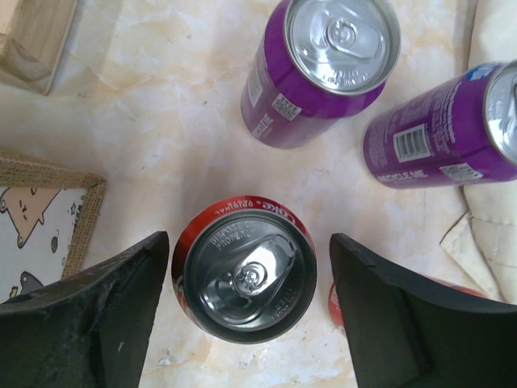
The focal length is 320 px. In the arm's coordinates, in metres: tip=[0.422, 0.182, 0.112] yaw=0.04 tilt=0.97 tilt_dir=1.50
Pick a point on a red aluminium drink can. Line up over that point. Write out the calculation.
Red aluminium drink can: at (243, 270)
Going straight down, the gripper lands at: (250, 239)
Offset right in the picture: about -0.005 m
Offset up in the picture: about -0.012 m
Picture right, in the arm's axes = (cos(yaw), sin(yaw)) = (cos(0.04), sin(0.04)) = (0.999, 0.040)
Picture up, in the arm's axes = (-sin(yaw), cos(yaw)) = (-0.040, 0.999)
Move = offset right * picture right + offset up * picture up = -0.005 * (0.999, 0.040) + (-0.012) * (-0.040, 0.999) = (-0.005, -0.012) m
Goal = tip + move = (0.422, 0.182) + (-0.005, -0.012) = (0.417, 0.170) m
Length of the move = sqrt((-0.005)^2 + (-0.012)^2) = 0.013 m
Already lined up (within 0.02 m)? 0.013 < 0.02, so yes
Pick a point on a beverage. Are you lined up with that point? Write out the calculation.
Beverage: at (451, 137)
Going straight down, the gripper lands at: (250, 239)
Offset right in the picture: about 0.104 m
Offset up in the picture: about 0.053 m
Picture right, in the arm's axes = (cos(yaw), sin(yaw)) = (cos(0.04), sin(0.04)) = (0.999, 0.040)
Picture up, in the arm's axes = (-sin(yaw), cos(yaw)) = (-0.040, 0.999)
Move = offset right * picture right + offset up * picture up = 0.104 * (0.999, 0.040) + 0.053 * (-0.040, 0.999) = (0.102, 0.057) m
Goal = tip + move = (0.422, 0.182) + (0.102, 0.057) = (0.524, 0.239) m
Length of the move = sqrt(0.102^2 + 0.057^2) = 0.117 m
Lined up (within 0.02 m)? 0.117 >= 0.02, so no
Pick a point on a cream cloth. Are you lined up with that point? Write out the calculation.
Cream cloth: at (490, 220)
Going straight down, the gripper lands at: (250, 239)
Offset right in the picture: about 0.209 m
Offset up in the picture: about 0.012 m
Picture right, in the arm's axes = (cos(yaw), sin(yaw)) = (cos(0.04), sin(0.04)) = (0.999, 0.040)
Picture up, in the arm's axes = (-sin(yaw), cos(yaw)) = (-0.040, 0.999)
Move = offset right * picture right + offset up * picture up = 0.209 * (0.999, 0.040) + 0.012 * (-0.040, 0.999) = (0.208, 0.020) m
Goal = tip + move = (0.422, 0.182) + (0.208, 0.020) = (0.630, 0.202) m
Length of the move = sqrt(0.208^2 + 0.020^2) = 0.209 m
Lined up (within 0.02 m)? 0.209 >= 0.02, so no
